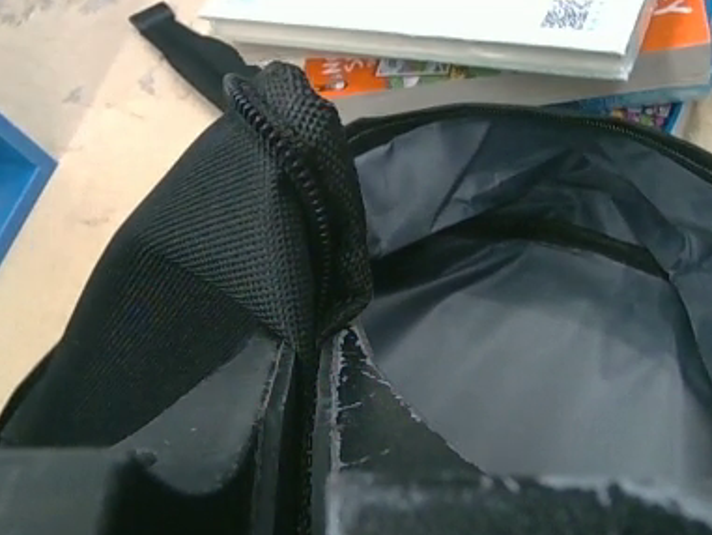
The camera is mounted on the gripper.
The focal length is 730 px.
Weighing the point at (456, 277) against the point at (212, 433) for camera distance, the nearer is the point at (212, 433).
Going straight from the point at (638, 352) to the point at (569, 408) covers 0.04 metres.
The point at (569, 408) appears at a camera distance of 0.32 metres.
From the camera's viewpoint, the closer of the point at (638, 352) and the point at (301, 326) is the point at (301, 326).
